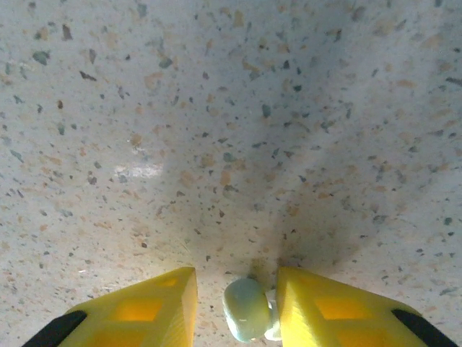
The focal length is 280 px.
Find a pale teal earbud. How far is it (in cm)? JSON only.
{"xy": [247, 318], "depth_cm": 8.6}
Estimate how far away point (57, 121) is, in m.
0.077
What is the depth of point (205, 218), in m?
0.086
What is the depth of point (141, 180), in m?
0.082
